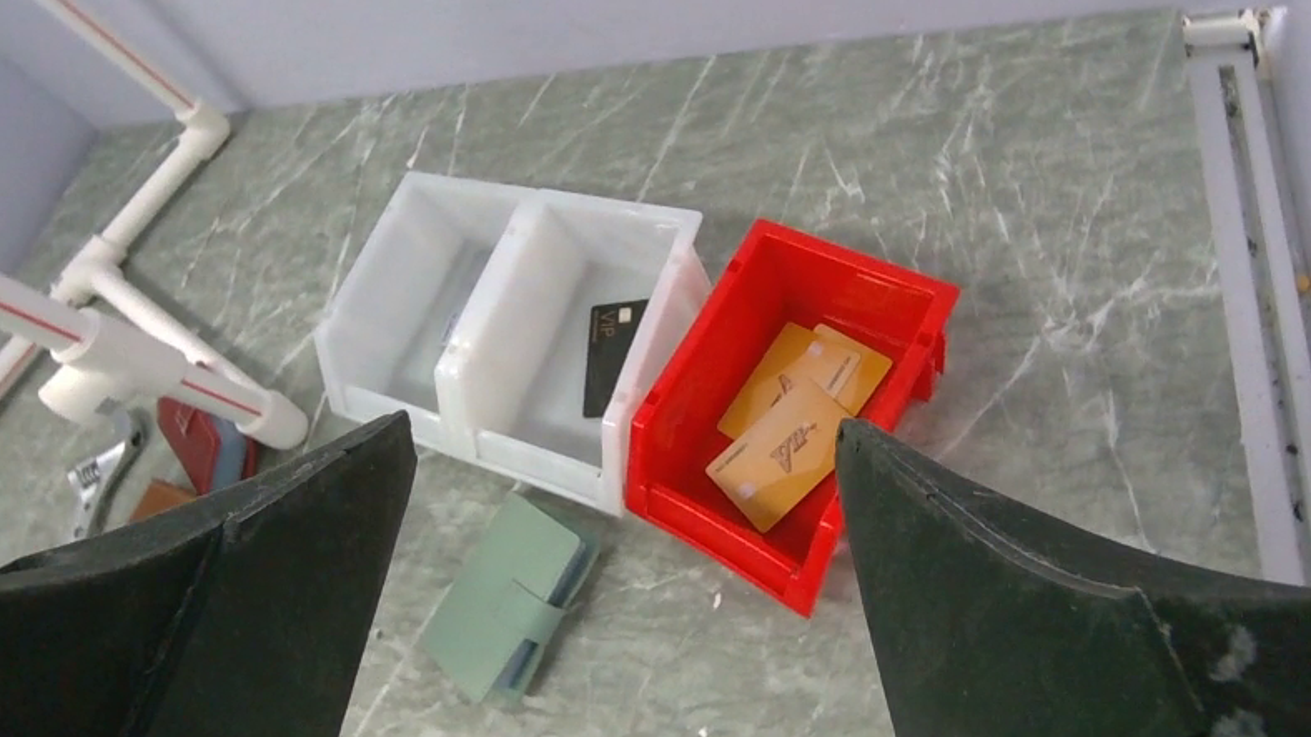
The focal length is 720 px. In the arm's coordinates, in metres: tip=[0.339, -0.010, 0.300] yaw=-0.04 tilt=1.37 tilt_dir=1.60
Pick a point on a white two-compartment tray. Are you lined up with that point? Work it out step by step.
White two-compartment tray: pixel (513, 301)
Going straight down, the gripper lands at: (800, 603)
Error right in the image ~ -0.164 m
Error up in the image ~ 0.188 m
Image right, in the arm's axes = (cos(yaw), sin(yaw)) = (cos(-0.04), sin(-0.04)) = (0.999, -0.040)
Image up, in the arm's axes = (-sin(yaw), cos(yaw)) = (0.040, 0.999)
Move = error right * image right + error up * image up = -0.164 * (0.999, -0.040) + 0.188 * (0.040, 0.999) = (-0.156, 0.194) m
New position = tip + move = (0.339, -0.010) + (-0.156, 0.194) = (0.183, 0.184) m
Length of the move = sqrt((-0.156)**2 + 0.194**2) = 0.249 m
Lined up (within 0.02 m)? 0.249 >= 0.02, so no
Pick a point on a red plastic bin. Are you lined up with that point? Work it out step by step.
Red plastic bin: pixel (696, 476)
Going straight down, the gripper lands at: (800, 603)
Error right in the image ~ -0.062 m
Error up in the image ~ 0.082 m
Image right, in the arm's axes = (cos(yaw), sin(yaw)) = (cos(-0.04), sin(-0.04)) = (0.999, -0.040)
Image up, in the arm's axes = (-sin(yaw), cos(yaw)) = (0.040, 0.999)
Move = error right * image right + error up * image up = -0.062 * (0.999, -0.040) + 0.082 * (0.040, 0.999) = (-0.059, 0.084) m
New position = tip + move = (0.339, -0.010) + (-0.059, 0.084) = (0.280, 0.074) m
Length of the move = sqrt((-0.059)**2 + 0.084**2) = 0.103 m
Lined up (within 0.02 m)? 0.103 >= 0.02, so no
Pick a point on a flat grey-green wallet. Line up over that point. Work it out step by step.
Flat grey-green wallet: pixel (513, 601)
Going straight down, the gripper lands at: (800, 603)
Error right in the image ~ -0.164 m
Error up in the image ~ 0.007 m
Image right, in the arm's axes = (cos(yaw), sin(yaw)) = (cos(-0.04), sin(-0.04)) = (0.999, -0.040)
Image up, in the arm's axes = (-sin(yaw), cos(yaw)) = (0.040, 0.999)
Move = error right * image right + error up * image up = -0.164 * (0.999, -0.040) + 0.007 * (0.040, 0.999) = (-0.164, 0.014) m
New position = tip + move = (0.339, -0.010) + (-0.164, 0.014) = (0.175, 0.004) m
Length of the move = sqrt((-0.164)**2 + 0.014**2) = 0.165 m
Lined up to begin with (within 0.02 m)? 0.165 >= 0.02, so no
